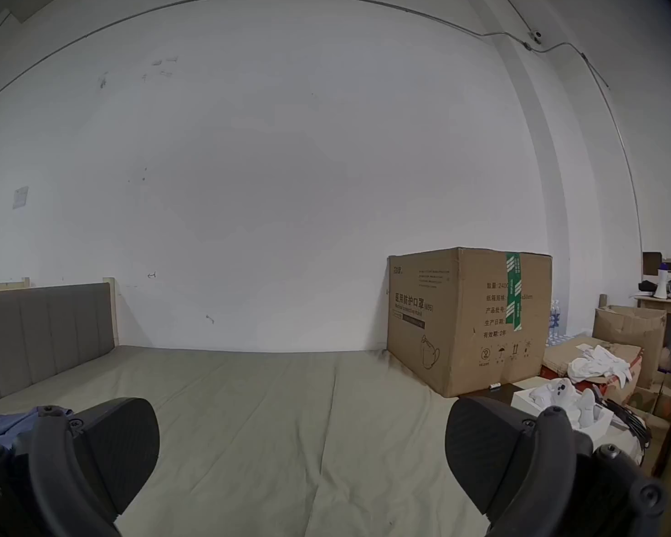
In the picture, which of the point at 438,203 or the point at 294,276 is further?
the point at 438,203

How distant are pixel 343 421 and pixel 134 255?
1304 millimetres

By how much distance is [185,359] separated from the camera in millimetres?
987

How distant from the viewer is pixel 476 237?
4.783 ft

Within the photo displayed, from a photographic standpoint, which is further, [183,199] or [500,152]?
[500,152]

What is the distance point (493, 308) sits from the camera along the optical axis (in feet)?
2.59

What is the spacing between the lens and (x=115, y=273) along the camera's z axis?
3.527 ft

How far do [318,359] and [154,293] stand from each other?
0.92 meters

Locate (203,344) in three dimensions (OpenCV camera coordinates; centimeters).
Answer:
(-67.3, 39.0, 117.1)

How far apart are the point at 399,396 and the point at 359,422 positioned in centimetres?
21.9

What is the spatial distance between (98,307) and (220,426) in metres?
0.97

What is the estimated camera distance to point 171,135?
114.8cm

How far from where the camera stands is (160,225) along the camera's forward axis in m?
1.14

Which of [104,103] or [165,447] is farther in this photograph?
[104,103]

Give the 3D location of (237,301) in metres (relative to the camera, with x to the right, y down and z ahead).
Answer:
(-0.488, 0.165, 1.213)

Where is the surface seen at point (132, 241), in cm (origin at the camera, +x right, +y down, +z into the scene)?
(-108.8, -16.1, 110.3)

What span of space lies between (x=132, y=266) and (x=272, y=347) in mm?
894

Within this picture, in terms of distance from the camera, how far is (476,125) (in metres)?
1.48

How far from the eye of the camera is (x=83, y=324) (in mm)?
765

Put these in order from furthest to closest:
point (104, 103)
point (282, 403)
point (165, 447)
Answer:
point (104, 103), point (282, 403), point (165, 447)

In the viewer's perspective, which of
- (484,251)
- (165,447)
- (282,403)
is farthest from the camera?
(484,251)

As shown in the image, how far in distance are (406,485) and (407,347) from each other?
74.6 cm

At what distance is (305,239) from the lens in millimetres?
1282
